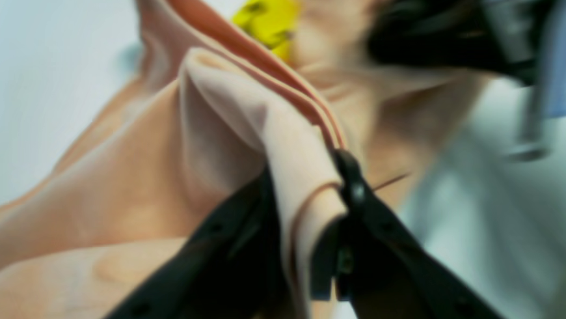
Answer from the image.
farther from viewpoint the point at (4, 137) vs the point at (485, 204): the point at (485, 204)
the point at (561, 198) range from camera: 22.9 cm
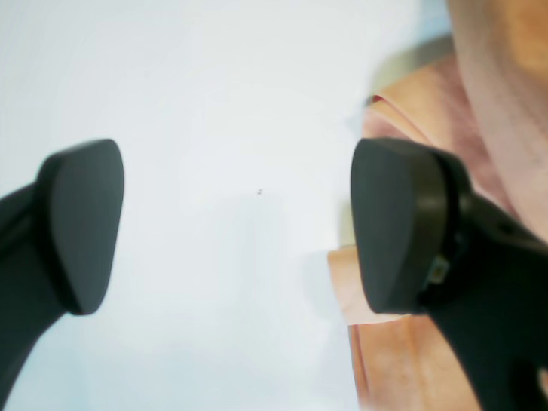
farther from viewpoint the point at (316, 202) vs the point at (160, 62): the point at (160, 62)
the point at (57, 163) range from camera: 7.9 cm
